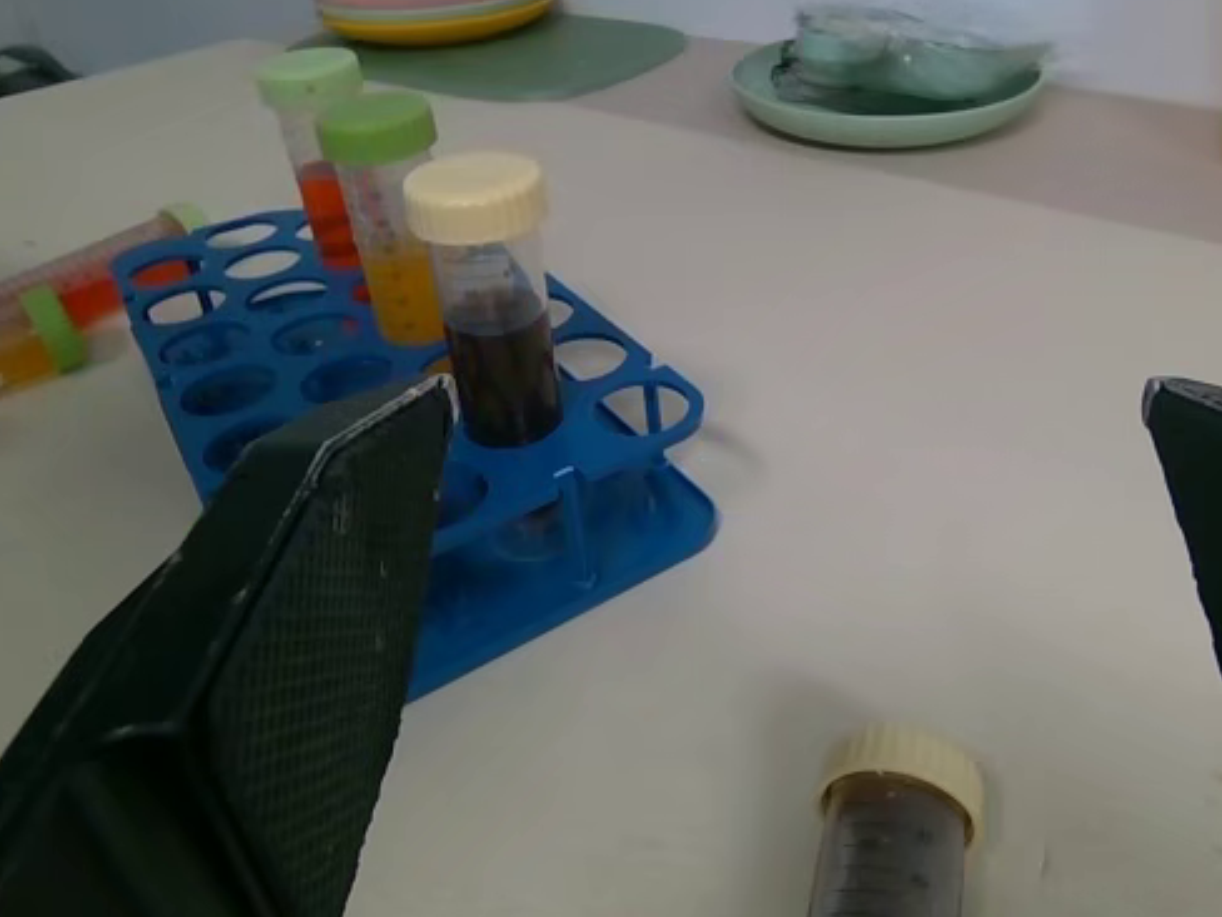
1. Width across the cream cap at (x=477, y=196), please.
3.2 cm
